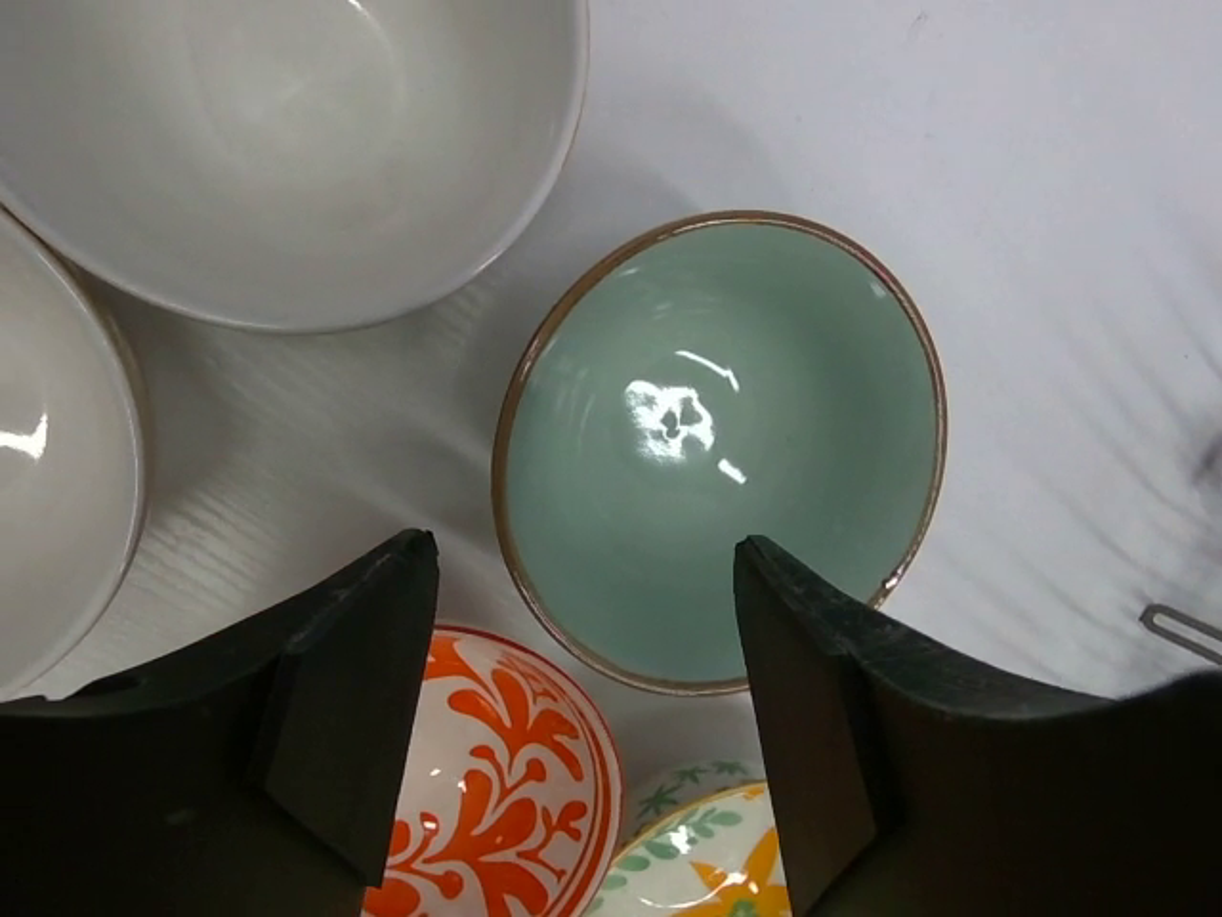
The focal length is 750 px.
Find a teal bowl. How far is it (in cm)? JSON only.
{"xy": [732, 383], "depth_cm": 22.1}
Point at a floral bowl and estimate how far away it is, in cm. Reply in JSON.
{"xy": [510, 803], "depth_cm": 22.3}
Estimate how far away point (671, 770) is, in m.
0.247
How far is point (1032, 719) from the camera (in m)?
0.045
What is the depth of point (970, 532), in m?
0.284
